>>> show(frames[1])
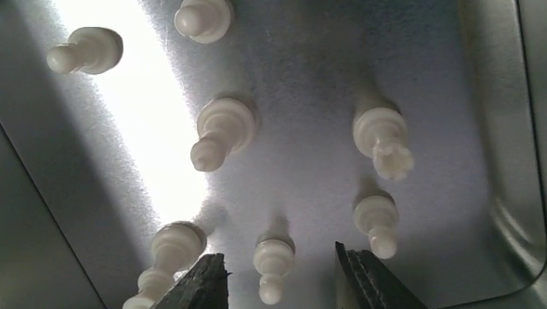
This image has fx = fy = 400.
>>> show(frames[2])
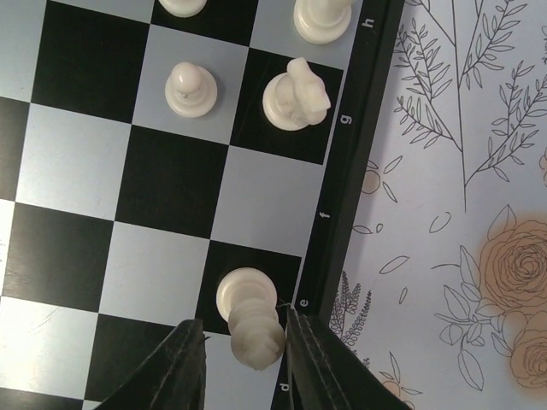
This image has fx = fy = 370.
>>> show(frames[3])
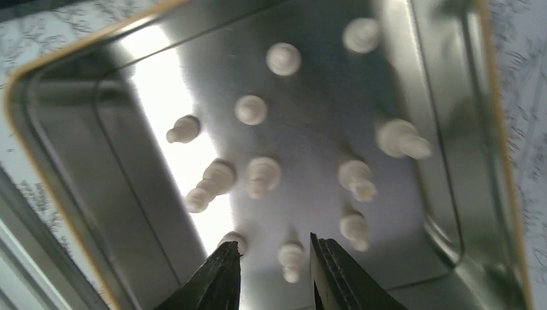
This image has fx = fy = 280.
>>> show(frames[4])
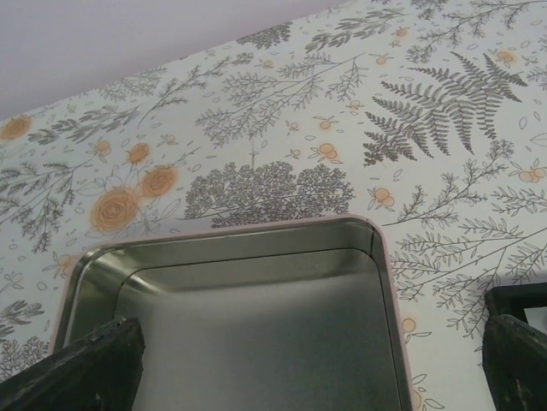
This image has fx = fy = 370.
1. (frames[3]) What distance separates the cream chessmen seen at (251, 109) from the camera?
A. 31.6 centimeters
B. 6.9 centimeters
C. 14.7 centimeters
C
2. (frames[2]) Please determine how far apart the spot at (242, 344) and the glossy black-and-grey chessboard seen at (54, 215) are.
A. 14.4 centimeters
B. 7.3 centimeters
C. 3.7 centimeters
B
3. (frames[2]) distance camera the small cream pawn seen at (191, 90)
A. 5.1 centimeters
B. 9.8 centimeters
B
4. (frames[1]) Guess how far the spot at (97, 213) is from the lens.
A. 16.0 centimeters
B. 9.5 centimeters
A
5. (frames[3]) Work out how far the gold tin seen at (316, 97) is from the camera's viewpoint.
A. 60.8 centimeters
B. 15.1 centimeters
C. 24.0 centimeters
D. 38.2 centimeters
B
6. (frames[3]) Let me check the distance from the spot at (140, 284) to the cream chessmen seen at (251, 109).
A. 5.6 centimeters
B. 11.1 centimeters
B
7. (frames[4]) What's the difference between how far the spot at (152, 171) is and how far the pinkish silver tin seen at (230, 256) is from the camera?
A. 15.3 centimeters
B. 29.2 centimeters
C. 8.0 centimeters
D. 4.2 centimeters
C
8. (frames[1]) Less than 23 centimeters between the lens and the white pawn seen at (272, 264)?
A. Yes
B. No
A
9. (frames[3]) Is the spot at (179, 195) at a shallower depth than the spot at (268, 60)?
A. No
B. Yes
A
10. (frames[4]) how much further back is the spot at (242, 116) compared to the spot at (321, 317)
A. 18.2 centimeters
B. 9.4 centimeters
B
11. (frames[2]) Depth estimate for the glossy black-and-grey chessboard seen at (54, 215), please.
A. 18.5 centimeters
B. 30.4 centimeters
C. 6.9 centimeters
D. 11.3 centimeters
D
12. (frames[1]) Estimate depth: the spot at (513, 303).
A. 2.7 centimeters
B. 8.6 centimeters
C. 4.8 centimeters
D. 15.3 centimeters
D
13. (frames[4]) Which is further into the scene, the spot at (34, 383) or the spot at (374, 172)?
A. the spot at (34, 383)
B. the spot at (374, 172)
B
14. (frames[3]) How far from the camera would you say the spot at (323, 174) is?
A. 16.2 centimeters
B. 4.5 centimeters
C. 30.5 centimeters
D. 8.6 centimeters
A
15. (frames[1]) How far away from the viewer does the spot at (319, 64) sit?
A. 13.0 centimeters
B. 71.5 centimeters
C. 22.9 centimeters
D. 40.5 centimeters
A
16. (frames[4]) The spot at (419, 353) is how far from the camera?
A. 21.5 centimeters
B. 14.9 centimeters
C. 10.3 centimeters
A
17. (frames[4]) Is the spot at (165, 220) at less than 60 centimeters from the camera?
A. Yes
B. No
A
